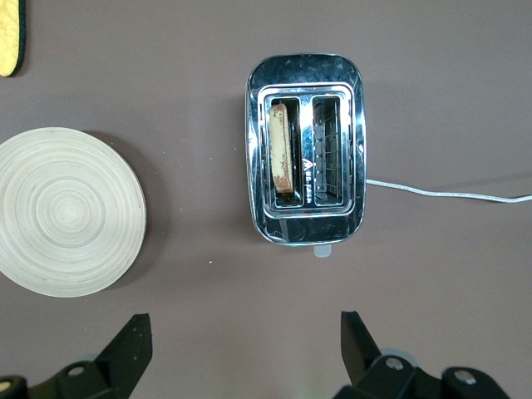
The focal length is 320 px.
The alignment correction needed for the toaster in the gripper frame is 6.1 centimetres to the right and 12.7 centimetres up.
Along the tool axis, the toaster sits beyond the tool tip by 25.9 centimetres.
